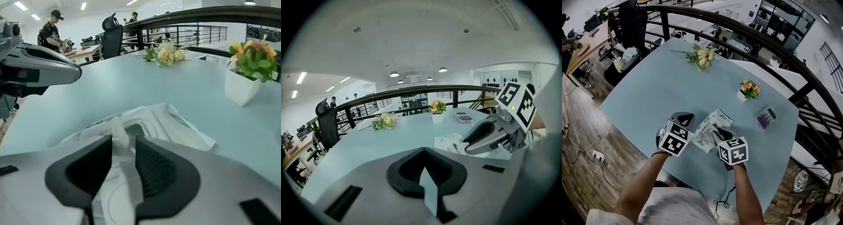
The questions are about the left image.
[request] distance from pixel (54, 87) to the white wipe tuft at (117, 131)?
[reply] The Euclidean distance from pixel (54, 87) to the white wipe tuft at (117, 131) measures 413 millimetres.
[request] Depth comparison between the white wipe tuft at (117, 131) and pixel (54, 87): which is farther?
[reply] As for the white wipe tuft at (117, 131) and pixel (54, 87), the farther away is pixel (54, 87).
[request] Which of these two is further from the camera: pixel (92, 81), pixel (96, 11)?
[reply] Out of pixel (92, 81) and pixel (96, 11), the one further from the camera is pixel (96, 11).
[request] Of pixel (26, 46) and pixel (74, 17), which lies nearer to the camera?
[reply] Between pixel (74, 17) and pixel (26, 46), the nearer to the camera turns out to be pixel (26, 46).
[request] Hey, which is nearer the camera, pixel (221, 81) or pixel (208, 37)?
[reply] Out of pixel (221, 81) and pixel (208, 37), closest to the camera is pixel (221, 81).
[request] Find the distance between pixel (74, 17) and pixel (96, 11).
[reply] From pixel (74, 17) to pixel (96, 11) it is 1137 millimetres.
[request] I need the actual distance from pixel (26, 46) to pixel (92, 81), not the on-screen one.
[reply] The real-world distance between pixel (26, 46) and pixel (92, 81) is approximately 294 millimetres.
